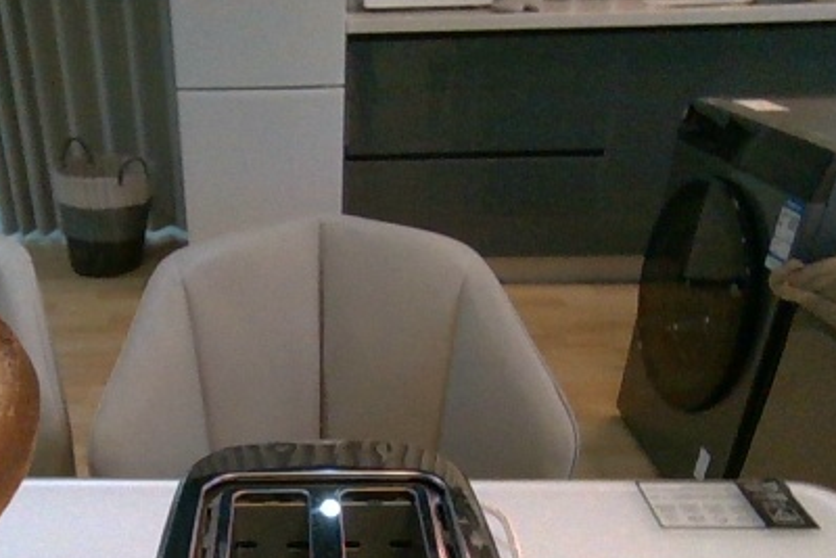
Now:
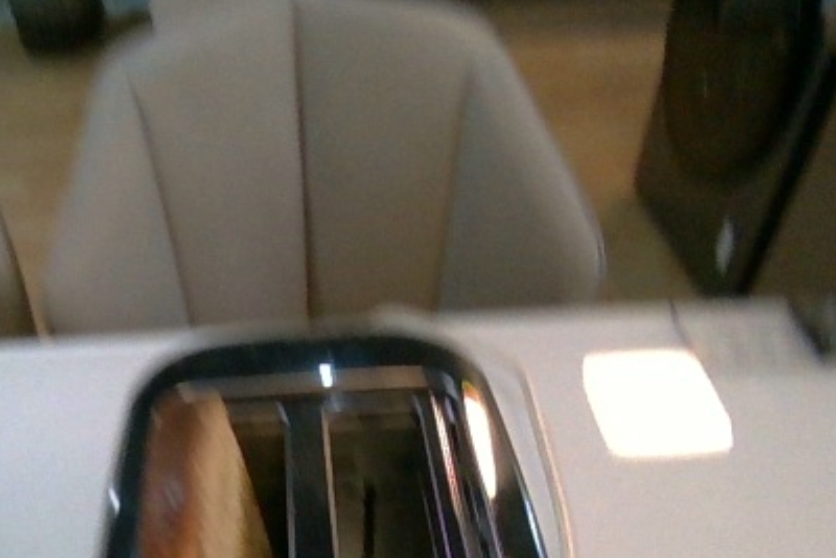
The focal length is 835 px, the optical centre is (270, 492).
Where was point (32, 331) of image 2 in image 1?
[72, 474]
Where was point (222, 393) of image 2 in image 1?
[257, 475]
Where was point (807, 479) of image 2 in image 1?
out of view
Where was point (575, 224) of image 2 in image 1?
[553, 409]
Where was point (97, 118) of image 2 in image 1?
[151, 299]
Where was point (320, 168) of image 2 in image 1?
[336, 353]
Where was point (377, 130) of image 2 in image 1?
[385, 326]
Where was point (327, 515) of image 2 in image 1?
out of view
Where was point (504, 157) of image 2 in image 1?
[492, 353]
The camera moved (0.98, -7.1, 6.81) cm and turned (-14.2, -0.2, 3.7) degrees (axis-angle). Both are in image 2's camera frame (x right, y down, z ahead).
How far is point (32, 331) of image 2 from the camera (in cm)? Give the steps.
Same point in image 1: (72, 474)
Lens distortion: small
Without the rotation = (72, 474) rotated by (14.2, 0.2, -3.7) degrees = (61, 275)
Disparity in y = 275 − 331 = -56 px
Pixels from centre = 275 − 492 = -217 px
Depth = (focal length × move down − pixels from centre × move ahead) ÷ disparity = (835 × (-7.1) − (-217) × 6.81) ÷ (-56) = (-5928.5 − (-1477.77)) ÷ (-56) = -4450.73 ÷ (-56) = 79.5 cm
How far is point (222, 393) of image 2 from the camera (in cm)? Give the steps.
Same point in image 1: (257, 475)
Lens distortion: small
Without the rotation = (257, 475) rotated by (14.2, 0.2, -3.7) degrees = (252, 264)
Disparity in y = 264 − 393 = -129 px
Pixels from centre = 264 − 492 = -228 px
Depth = (focal length × move down − pixels from centre × move ahead) ÷ disparity = (835 × (-7.1) − (-228) × 6.81) ÷ (-129) = (-5928.5 − (-1552.68)) ÷ (-129) = -4375.82 ÷ (-129) = 33.9 cm
